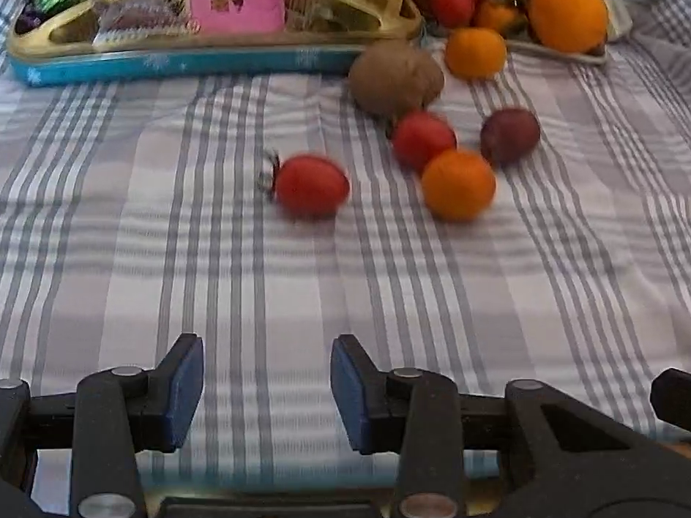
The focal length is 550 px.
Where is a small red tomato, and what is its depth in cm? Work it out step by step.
Position in the image: (421, 134)
Endpoints: (395, 157), (445, 120)
Size in pixels = √((445 - 395)² + (157 - 120)²) = 62 px
Physical size ≈ 3.5 cm
Depth = focal length · physical size / size in pixels = 550 · 3.5 / 62 = 31.0 cm
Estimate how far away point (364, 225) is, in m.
0.280
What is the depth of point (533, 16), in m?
0.377
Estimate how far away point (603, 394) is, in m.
0.217
